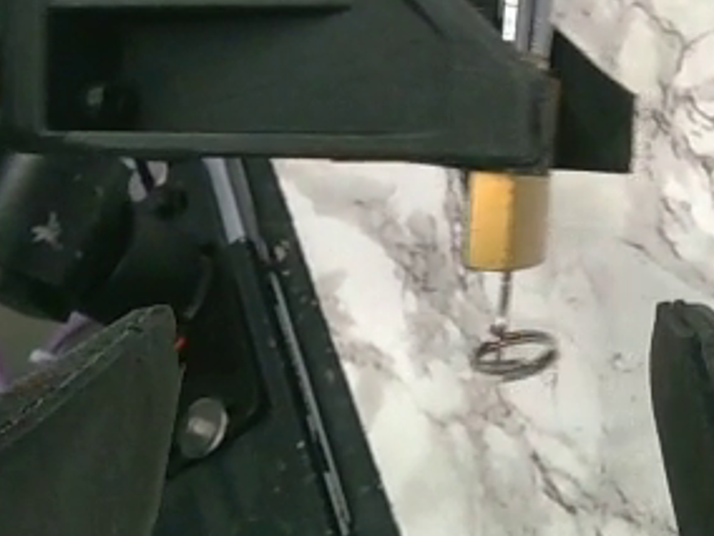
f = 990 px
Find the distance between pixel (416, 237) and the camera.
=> Approximately 46.8 centimeters
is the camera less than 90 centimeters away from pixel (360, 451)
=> Yes
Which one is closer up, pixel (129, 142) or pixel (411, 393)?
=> Pixel (129, 142)
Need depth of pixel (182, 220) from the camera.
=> Approximately 56.7 centimeters
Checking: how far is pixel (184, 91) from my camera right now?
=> Approximately 16.3 centimeters
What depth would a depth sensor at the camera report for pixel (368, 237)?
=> Approximately 48.7 centimeters
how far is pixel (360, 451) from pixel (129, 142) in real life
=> Approximately 30.5 centimeters
